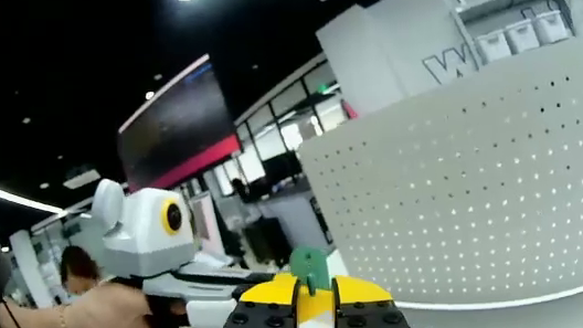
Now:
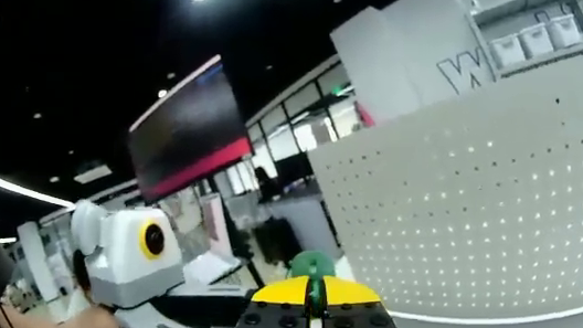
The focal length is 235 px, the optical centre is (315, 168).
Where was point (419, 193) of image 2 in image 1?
[405, 181]
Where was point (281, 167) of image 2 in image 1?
[268, 166]
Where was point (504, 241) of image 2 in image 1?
[490, 225]
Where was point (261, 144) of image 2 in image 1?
[248, 143]
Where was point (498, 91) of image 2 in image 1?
[480, 78]
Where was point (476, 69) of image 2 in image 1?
[462, 65]
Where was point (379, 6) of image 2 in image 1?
[364, 4]
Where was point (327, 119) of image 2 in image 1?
[313, 118]
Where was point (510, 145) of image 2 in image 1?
[492, 131]
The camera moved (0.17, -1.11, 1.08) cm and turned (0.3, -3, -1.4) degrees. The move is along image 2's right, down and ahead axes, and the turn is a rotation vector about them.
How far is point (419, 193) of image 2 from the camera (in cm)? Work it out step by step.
Same point in image 1: (405, 181)
Lens distortion: too large to triangulate
Estimated depth: about 30.0 cm
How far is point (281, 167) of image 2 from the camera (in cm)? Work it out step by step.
Same point in image 1: (268, 166)
Lens distortion: small
With the camera's turn undone = (268, 166) rotated by (-0.3, 3, 1.4) degrees = (281, 166)
Disparity in y = 166 - 167 = -1 px, too small to triangulate
Estimated depth: about 304.4 cm
